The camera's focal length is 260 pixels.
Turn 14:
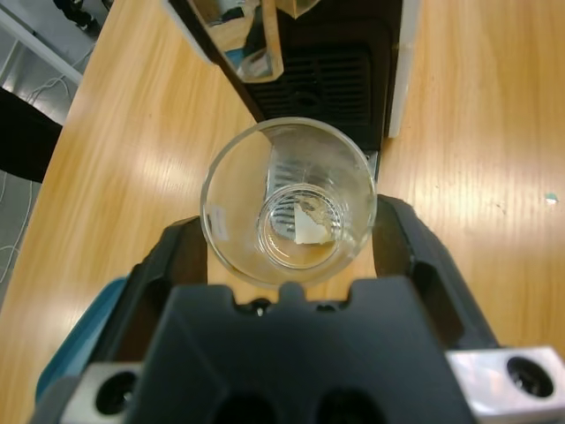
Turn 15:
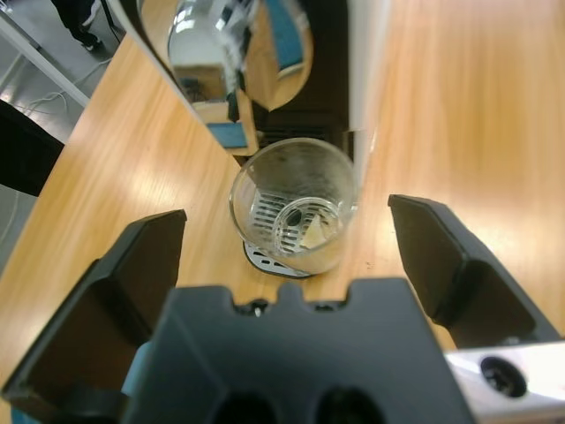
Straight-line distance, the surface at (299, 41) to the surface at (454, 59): 276 mm.
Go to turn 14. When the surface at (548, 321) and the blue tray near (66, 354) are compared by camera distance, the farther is the blue tray near (66, 354).
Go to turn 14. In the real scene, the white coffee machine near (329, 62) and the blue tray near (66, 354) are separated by 337 mm, point to point.
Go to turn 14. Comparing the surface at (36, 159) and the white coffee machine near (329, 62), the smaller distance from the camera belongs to the white coffee machine near (329, 62).
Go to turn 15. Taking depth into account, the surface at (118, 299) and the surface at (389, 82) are 316 mm apart.
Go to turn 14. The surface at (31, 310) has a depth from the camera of 286 mm.
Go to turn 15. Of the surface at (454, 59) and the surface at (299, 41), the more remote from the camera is the surface at (454, 59).
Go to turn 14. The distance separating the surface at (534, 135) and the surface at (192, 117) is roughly 303 mm.
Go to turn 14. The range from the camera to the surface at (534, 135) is 187 mm.
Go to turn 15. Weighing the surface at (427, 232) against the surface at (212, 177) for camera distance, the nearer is the surface at (427, 232).
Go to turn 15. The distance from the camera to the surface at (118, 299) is 73 mm.
